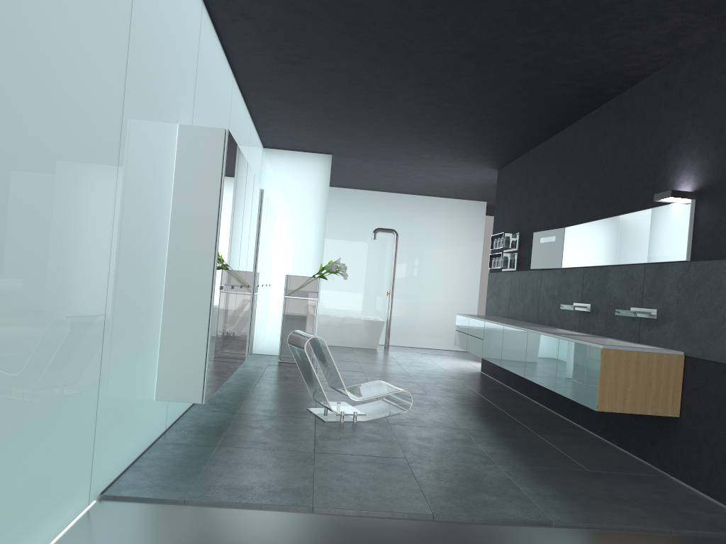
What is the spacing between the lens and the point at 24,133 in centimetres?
251

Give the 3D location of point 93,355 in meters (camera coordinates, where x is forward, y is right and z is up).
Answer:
(3.53, -1.51, -0.39)

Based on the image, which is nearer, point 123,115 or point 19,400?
point 19,400

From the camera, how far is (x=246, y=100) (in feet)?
28.1

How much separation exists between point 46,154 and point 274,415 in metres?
4.24

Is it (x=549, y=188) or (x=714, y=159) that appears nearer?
(x=714, y=159)

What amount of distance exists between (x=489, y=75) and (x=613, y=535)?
4.75m

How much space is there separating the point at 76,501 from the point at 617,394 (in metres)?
4.17

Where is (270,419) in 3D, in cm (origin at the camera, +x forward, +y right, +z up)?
(628, -92, -134)

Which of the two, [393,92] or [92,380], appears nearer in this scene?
[92,380]

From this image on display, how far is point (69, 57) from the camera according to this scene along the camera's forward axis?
9.42 feet

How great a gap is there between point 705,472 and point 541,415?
2.88 meters

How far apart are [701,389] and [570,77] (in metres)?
3.44

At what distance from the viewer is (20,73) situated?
8.00 ft

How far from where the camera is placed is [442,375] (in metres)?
10.8

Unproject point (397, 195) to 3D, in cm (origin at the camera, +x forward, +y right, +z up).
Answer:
(1551, 85, 222)

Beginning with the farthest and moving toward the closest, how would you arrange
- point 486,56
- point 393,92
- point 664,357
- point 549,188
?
1. point 549,188
2. point 393,92
3. point 486,56
4. point 664,357

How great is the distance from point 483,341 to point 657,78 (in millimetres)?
4129

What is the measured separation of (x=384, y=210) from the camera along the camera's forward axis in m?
15.5

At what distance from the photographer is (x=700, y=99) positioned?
5.46 metres

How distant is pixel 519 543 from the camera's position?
12.1 ft

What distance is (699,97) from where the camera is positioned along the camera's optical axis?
216 inches

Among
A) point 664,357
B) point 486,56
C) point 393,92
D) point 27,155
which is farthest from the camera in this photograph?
point 393,92
